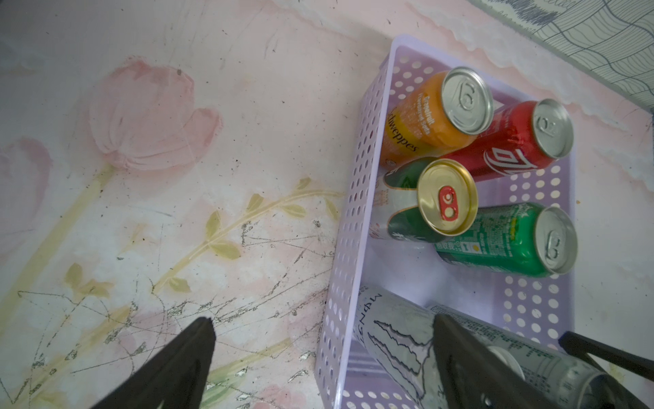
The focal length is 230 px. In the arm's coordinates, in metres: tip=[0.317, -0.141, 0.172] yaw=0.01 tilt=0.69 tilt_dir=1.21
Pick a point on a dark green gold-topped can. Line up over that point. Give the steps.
Dark green gold-topped can: pixel (447, 196)
Going straight down, the gripper lands at: (280, 276)
Error right in the image ~ 0.109 m
Error up in the image ~ 0.064 m
Image right, in the arm's axes = (cos(yaw), sin(yaw)) = (cos(0.01), sin(0.01)) = (1.000, 0.010)
Image up, in the arm's axes = (-sin(yaw), cos(yaw)) = (-0.010, 1.000)
Move = error right * image right + error up * image up = 0.109 * (1.000, 0.010) + 0.064 * (-0.010, 1.000) = (0.108, 0.065) m
Target = tip + move = (0.317, -0.141) + (0.108, 0.065) = (0.425, -0.076) m
Length of the move = sqrt(0.108**2 + 0.065**2) = 0.126 m
Lined up to begin with (within 0.02 m)? 0.126 >= 0.02, so no
